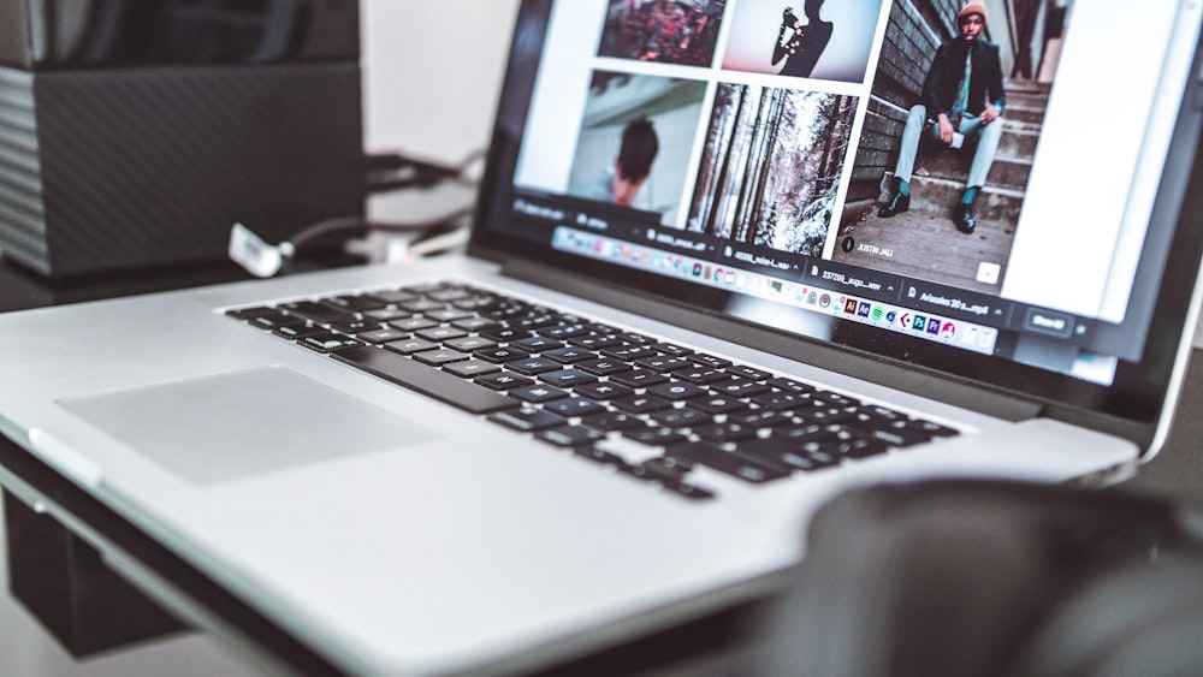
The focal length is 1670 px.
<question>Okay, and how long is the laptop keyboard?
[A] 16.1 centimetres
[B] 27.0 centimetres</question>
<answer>[B]</answer>
